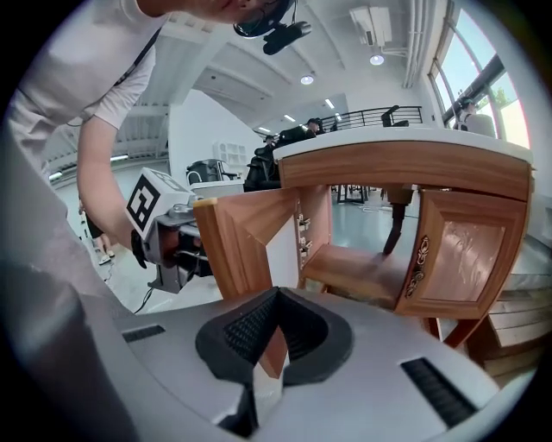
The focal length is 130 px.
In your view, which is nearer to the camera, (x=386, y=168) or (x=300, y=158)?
(x=386, y=168)

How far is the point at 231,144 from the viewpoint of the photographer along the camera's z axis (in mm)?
3669

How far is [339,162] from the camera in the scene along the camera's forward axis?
230mm

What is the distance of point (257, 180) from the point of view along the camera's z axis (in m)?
1.57

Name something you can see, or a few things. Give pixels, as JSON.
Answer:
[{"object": "bare wooden shelf", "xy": [361, 272]}]

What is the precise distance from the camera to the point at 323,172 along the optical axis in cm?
25.5

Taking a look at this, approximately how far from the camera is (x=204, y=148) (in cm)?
300.5

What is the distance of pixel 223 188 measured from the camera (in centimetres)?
96.0

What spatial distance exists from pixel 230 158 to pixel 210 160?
5.926 ft

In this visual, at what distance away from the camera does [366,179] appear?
0.20 meters

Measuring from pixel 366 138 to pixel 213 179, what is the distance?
97.86 inches

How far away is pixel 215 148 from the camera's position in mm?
3311

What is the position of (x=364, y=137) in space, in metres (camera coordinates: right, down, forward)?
(0.160, -0.155, 0.190)

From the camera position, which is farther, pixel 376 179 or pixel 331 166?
pixel 331 166

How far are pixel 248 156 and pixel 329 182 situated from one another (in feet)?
15.34

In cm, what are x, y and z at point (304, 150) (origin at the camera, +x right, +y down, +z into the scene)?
(5.8, -15.9, 26.7)

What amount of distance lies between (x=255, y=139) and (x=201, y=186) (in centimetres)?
466.1
